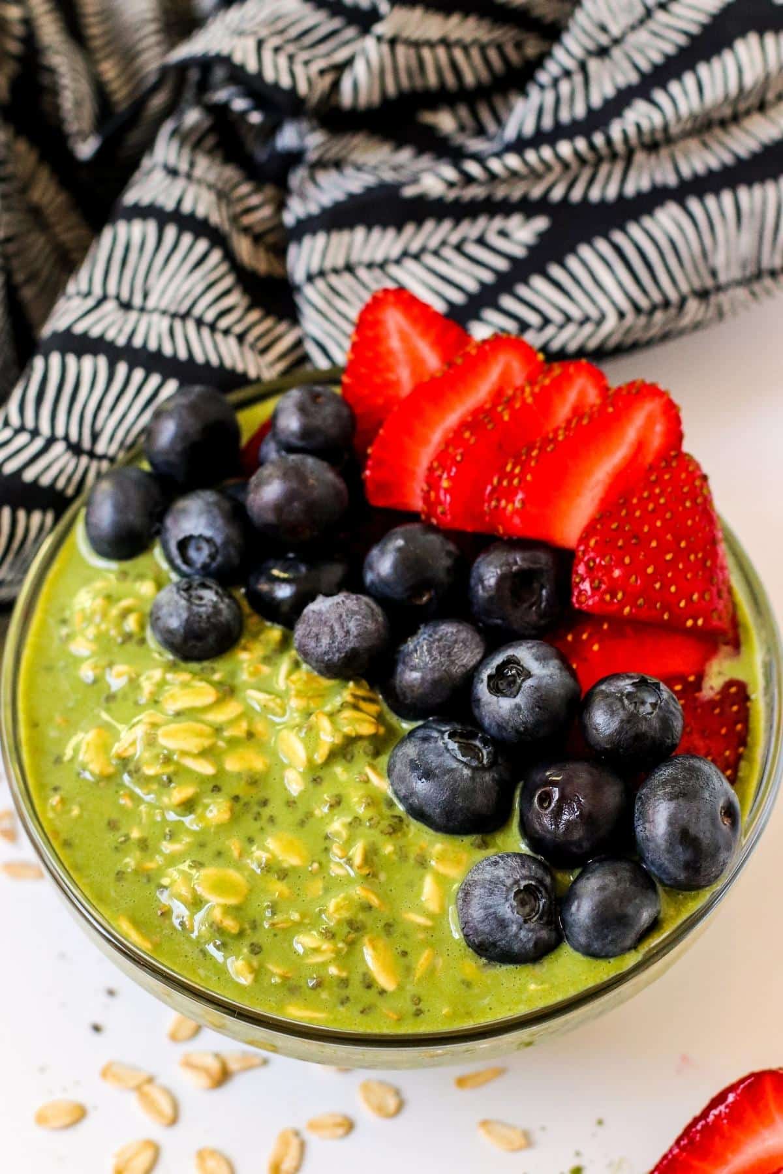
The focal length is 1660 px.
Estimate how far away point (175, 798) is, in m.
0.21
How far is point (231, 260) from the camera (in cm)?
29.3
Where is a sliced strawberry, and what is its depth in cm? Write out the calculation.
Pixel: (584, 465)
Opposite edges: (492, 531), (673, 402)
Span in pixels = √((673 - 492)² + (531 - 402)²) = 222 px
True span ≈ 3.0 cm
Distance = focal length · true span / span in pixels = 1660 · 3.0 / 222 = 22.4 cm
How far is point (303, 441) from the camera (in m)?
0.23
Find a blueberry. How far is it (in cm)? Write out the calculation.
Pixel: (687, 822)
Opposite edges: (684, 754), (688, 889)
Span in pixels = √((688 - 684)² + (889 - 754)²) = 135 px
True span ≈ 1.6 cm
Distance = focal length · true span / span in pixels = 1660 · 1.6 / 135 = 19.7 cm
